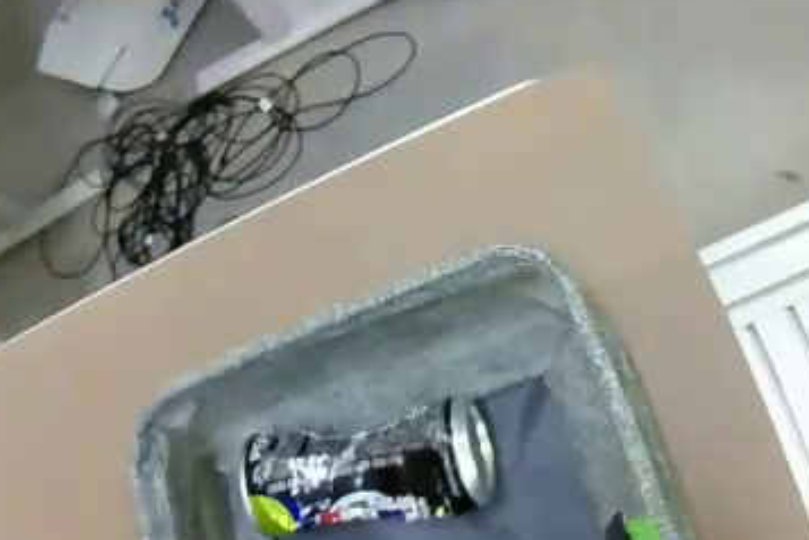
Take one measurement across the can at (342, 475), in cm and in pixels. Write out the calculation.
True size ≈ 12.3 cm
Edges: (242, 494), (492, 449)
Size in pixels = √((492 - 242)² + (494 - 449)²) = 254 px
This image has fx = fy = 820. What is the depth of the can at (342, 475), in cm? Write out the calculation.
Distance = focal length · true size / size in pixels = 820 · 12.3 / 254 = 39.7 cm
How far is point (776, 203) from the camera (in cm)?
114.5
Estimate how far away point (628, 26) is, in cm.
132.7
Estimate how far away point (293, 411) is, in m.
0.425
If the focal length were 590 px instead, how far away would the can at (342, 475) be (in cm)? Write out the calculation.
Distance = focal length · true size / size in pixels = 590 · 12.3 / 254 = 28.6 cm
